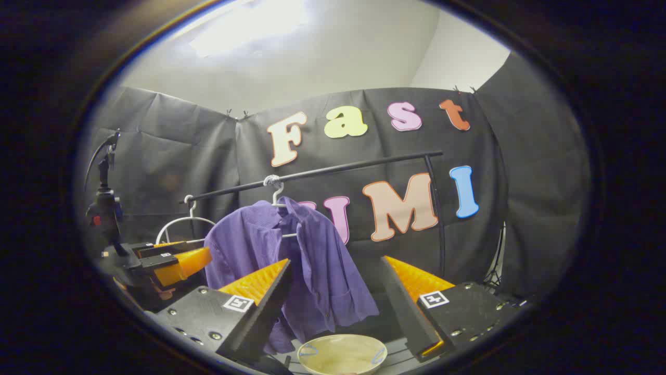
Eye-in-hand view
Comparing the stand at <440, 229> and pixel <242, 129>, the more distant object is pixel <242, 129>.
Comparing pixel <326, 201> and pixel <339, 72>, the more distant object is pixel <339, 72>.
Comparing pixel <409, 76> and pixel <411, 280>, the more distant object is pixel <409, 76>.
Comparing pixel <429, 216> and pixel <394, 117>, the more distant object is pixel <394, 117>.
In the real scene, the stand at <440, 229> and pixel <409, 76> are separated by 2.048 m, point to point.
